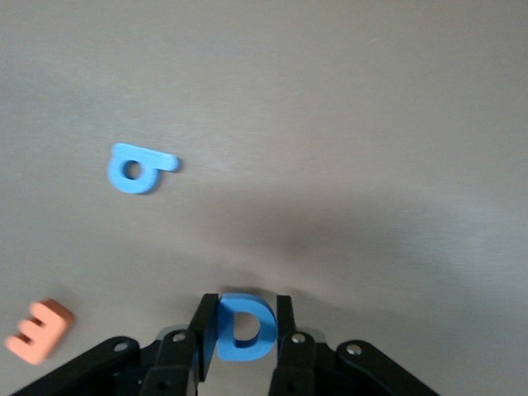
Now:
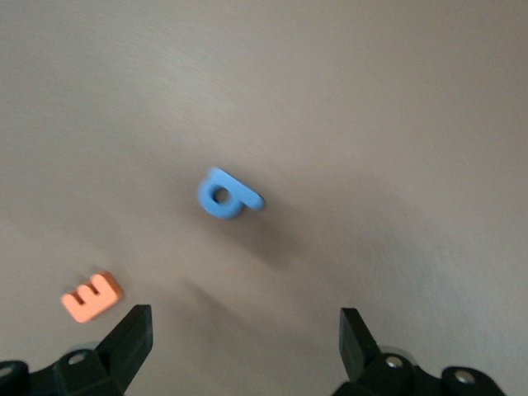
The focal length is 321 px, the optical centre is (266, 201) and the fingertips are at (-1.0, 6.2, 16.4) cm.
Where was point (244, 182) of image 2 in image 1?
[154, 148]
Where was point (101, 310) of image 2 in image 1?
[53, 343]
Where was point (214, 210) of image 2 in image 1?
[130, 188]
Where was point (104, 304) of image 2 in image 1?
[53, 336]
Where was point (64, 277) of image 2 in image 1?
[3, 319]
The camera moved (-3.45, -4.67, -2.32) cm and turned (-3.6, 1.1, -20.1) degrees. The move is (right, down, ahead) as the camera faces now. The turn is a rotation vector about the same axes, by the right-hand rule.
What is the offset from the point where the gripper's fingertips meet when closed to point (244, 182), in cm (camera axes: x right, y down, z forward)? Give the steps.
Same point in image 1: (154, 148)
Lens distortion: small
Corrected for the turn = (154, 148) rotated by (3.6, -1.1, 20.1) degrees = (175, 90)
Disparity in y = 90 - 182 = -92 px
Pixels from centre = 90 - 201 = -111 px
Depth = (focal length · move down - pixels from centre · move ahead) / disparity = (321 · (-4.67) - (-111) · (-2.32)) / (-92) = (-1499.07 - 257.52) / (-92) = -1756.59 / (-92) = 19.1 cm
Right of the camera = (x - centre x) · depth / focal length = (244 - 266) · 19.1 / 321 = -1.3 cm
Down from the camera = (y - centre y) · depth / focal length = (182 - 201) · 19.1 / 321 = -1.1 cm
From the fingertips = (right, down, depth) - fingertips = (-1.3, -1.1, 19.1) - (-1.0, 6.2, 16.4) = (-0.3, -7.3, 2.7) cm
Between the fingers? no
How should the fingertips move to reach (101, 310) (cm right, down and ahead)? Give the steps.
Same point in image 1: (53, 343)
Lens distortion: small
Corrected for the turn = (53, 343) rotated by (3.6, -1.1, 20.1) degrees = (16, 240)
Disparity in x = 16 - 101 = -85 px
Pixels from centre = 16 - 266 = -250 px
Depth = (focal length · move right - pixels from centre · move ahead) / disparity = (321 · (-3.45) - (-250) · (-2.32)) / (-85) = (-1107.45 - 580) / (-85) = -1687.45 / (-85) = 19.9 cm
Right of the camera = (x - centre x) · depth / focal length = (101 - 266) · 19.9 / 321 = -10.2 cm
Down from the camera = (y - centre y) · depth / focal length = (310 - 201) · 19.9 / 321 = 6.8 cm
From the fingertips = (right, down, depth) - fingertips = (-10.2, 6.8, 19.9) - (-1.0, 6.2, 16.4) = (-9.2, 0.6, 3.5) cm
Between the fingers? no
